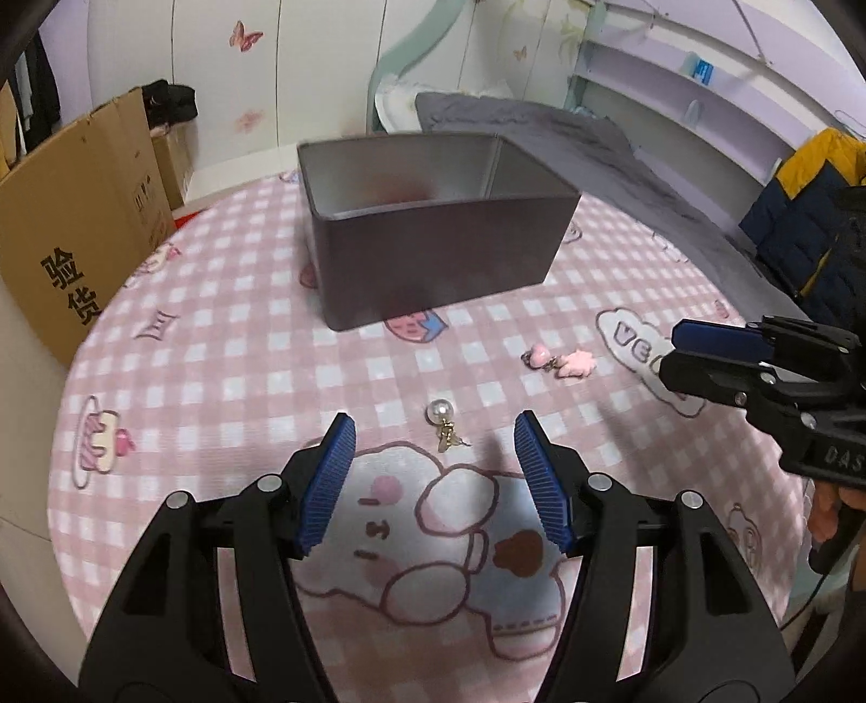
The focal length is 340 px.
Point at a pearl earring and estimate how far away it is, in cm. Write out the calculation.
Location: (440, 412)
Edge pixels: (435, 400), (452, 446)
Size in the image = √((452 - 435)² + (446 - 400)²) = 49 px
True size ≈ 2.1 cm
Depth = focal length · true size / size in the image = 340 · 2.1 / 49 = 14.6 cm
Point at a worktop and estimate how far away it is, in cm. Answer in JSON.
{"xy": [217, 379], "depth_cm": 13.5}
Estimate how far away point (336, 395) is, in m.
0.142
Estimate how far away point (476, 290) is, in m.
0.186
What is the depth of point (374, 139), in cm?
17.8
